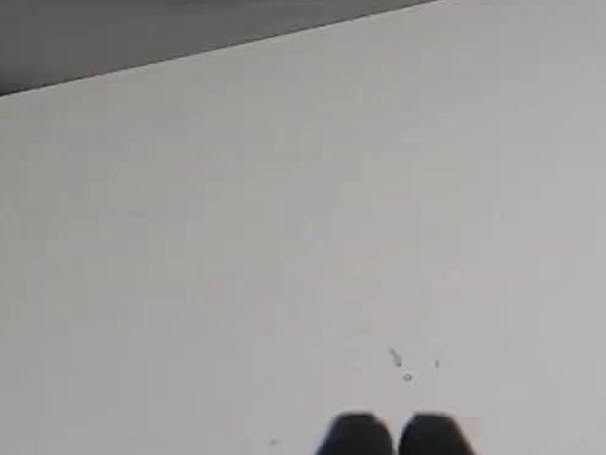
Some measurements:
[request] Camera-to-spot at (578,237) range?
1: 0.965 m
2: 0.450 m
[reply] 2
[request] Estimate the depth separation of the spot at (108,292) relative to the spot at (596,431).
1: 0.053 m
2: 0.222 m
3: 0.137 m
4: 0.085 m
[reply] 3
[request] Along the viewing direction, how far away is the spot at (125,139)?
1: 1.122 m
2: 2.030 m
3: 0.621 m
[reply] 3
[request] Is it the spot at (513,283) or the spot at (72,221) that's farther from the camera?
1: the spot at (513,283)
2: the spot at (72,221)
[reply] 2
[request] Estimate how far from the lens the spot at (486,302) is.
1: 0.641 m
2: 0.288 m
3: 0.430 m
[reply] 3
[request] Give an estimate of the distance between the spot at (596,431) and the spot at (72,221).
1: 0.296 m
2: 0.194 m
[reply] 1
